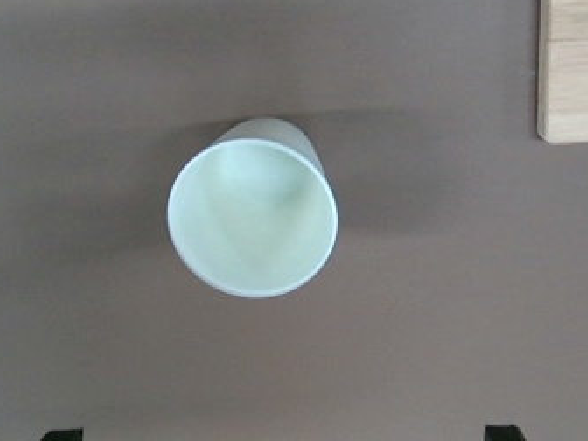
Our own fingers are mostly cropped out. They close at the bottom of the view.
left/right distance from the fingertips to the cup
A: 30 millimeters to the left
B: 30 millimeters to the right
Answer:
A
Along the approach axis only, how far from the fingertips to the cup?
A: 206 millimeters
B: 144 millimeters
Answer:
A
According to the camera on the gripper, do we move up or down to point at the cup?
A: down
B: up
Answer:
B
